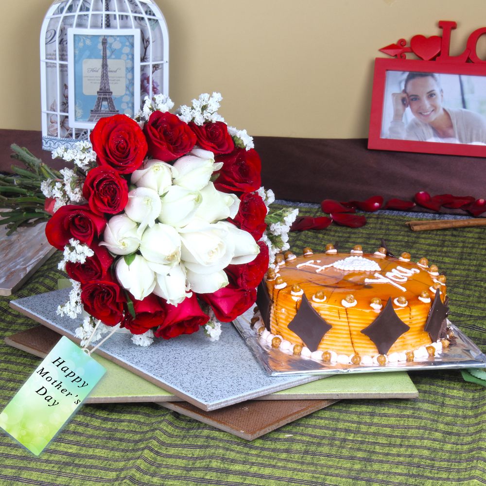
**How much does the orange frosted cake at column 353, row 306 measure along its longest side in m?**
about 0.202 m

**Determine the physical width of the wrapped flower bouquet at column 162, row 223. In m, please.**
about 0.274 m

